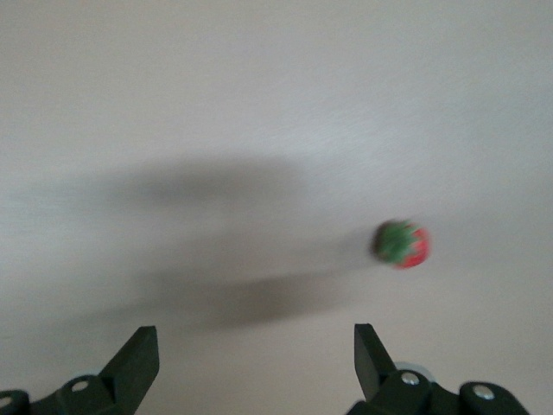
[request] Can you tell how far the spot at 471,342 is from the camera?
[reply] 25.5 centimetres
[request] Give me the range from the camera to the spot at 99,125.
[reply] 22.7 centimetres
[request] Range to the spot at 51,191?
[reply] 23.2 centimetres
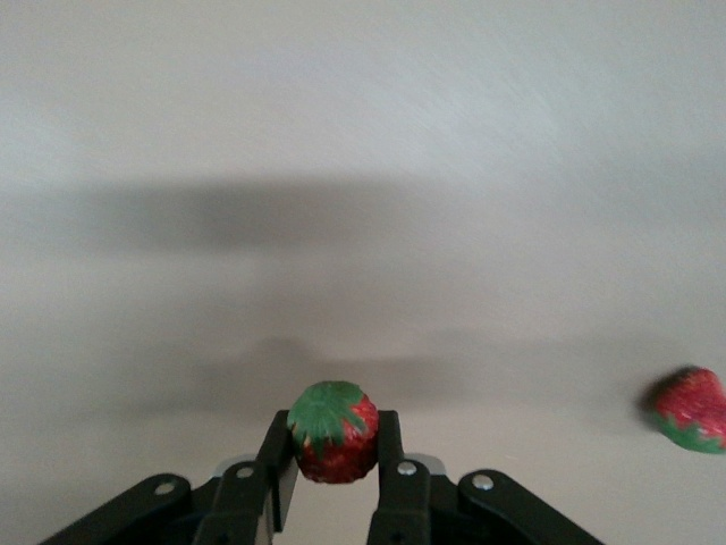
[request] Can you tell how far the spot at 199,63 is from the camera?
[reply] 17.4 centimetres
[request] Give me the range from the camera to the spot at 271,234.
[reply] 19.1 centimetres
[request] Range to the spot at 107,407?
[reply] 21.2 centimetres
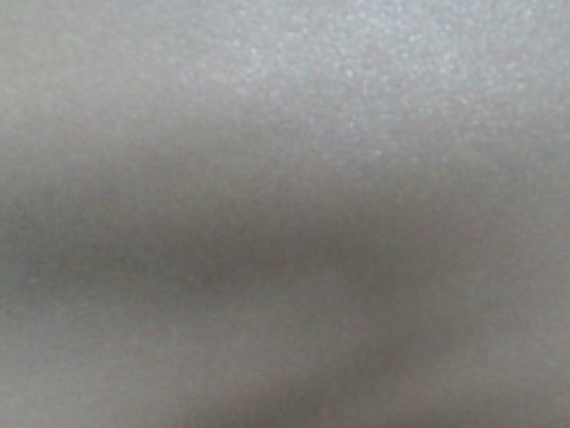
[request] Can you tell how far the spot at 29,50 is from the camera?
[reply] 13.9 centimetres
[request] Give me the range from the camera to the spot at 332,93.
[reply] 13.7 centimetres
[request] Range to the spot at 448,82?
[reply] 13.5 centimetres
